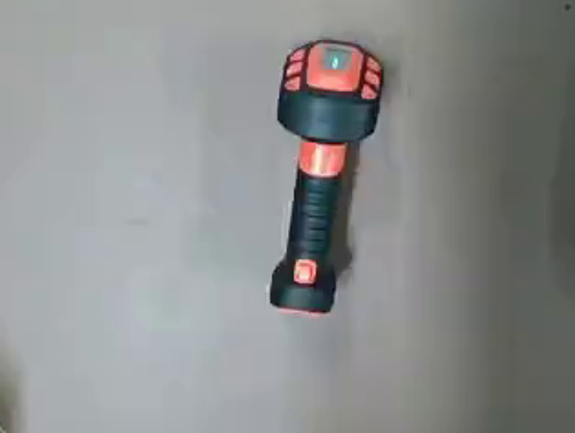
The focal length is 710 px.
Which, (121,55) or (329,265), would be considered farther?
(121,55)

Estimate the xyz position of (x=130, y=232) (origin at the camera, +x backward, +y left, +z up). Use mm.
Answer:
(-580, 130, -14)

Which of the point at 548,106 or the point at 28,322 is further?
the point at 28,322

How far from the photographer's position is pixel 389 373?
589mm

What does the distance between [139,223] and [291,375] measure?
179 millimetres

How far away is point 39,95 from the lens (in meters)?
0.565

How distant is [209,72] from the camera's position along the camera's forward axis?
55.8 cm

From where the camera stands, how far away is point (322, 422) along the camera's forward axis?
0.598 meters

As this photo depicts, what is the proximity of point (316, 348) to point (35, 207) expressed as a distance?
0.261 meters

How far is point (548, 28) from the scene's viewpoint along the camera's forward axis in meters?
0.543

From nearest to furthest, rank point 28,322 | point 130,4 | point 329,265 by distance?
point 329,265, point 130,4, point 28,322

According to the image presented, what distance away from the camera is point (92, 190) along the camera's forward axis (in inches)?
22.66

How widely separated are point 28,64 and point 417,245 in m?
0.341

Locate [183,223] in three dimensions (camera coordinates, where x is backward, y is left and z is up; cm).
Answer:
(-57.7, 8.5, -0.6)

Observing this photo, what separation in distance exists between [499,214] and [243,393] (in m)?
0.256

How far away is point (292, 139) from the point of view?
1.847 feet

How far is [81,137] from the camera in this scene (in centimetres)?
56.9

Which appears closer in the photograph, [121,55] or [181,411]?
[121,55]

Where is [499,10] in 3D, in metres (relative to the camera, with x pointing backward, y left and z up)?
(-0.543, -0.156, 0.152)

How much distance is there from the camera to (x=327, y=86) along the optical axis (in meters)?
0.475

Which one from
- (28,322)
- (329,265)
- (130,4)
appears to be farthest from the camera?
(28,322)

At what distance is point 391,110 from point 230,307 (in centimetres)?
20.4

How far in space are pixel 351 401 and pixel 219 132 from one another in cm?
24.9
